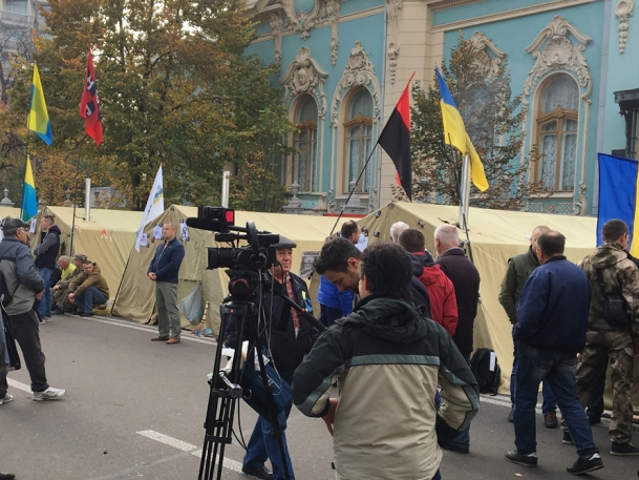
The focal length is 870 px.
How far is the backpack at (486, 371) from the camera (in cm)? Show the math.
Edges: (479, 347), (494, 394)
Physical size ≈ 41.5 cm
Apparent size = √((494 - 479)² + (394 - 347)²) = 49 px
Distance from the camera = focal length · physical size / apparent size = 870 · 41.5 / 49 = 736.8 cm
